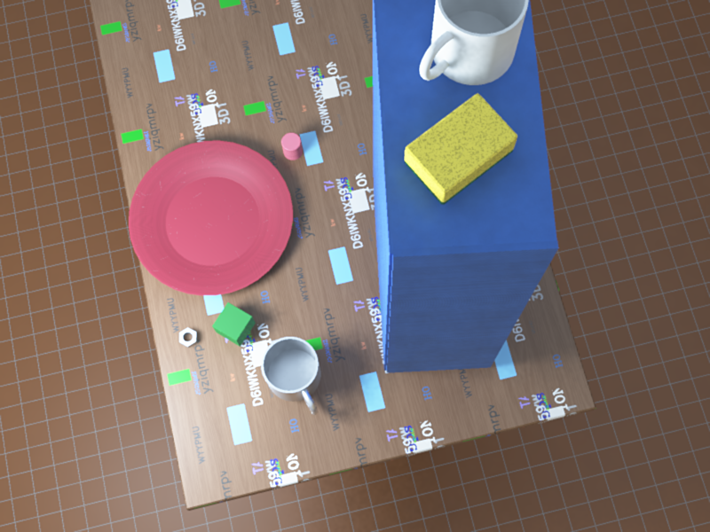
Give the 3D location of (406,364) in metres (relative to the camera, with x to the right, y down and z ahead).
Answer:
(0.078, 0.149, 1.530)

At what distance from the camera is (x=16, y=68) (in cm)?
242.2

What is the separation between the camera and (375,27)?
107.1 centimetres

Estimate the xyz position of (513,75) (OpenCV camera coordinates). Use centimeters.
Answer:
(16.4, -19.7, 105.1)

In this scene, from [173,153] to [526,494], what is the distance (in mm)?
1032

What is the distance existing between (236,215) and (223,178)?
68mm

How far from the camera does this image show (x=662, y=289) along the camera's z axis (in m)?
2.236

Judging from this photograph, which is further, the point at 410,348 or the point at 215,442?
the point at 215,442

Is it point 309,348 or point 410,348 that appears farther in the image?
point 309,348

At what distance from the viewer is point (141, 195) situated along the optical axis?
1.657 meters

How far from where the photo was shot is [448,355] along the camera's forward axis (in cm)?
148.1

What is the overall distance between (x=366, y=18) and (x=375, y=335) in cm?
56.6

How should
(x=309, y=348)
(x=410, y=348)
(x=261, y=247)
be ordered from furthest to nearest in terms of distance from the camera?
1. (x=261, y=247)
2. (x=309, y=348)
3. (x=410, y=348)

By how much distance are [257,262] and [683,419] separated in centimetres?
105.6

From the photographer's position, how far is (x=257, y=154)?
1670 mm

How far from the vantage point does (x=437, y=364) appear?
154.2 centimetres

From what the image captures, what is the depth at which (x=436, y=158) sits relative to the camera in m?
0.987
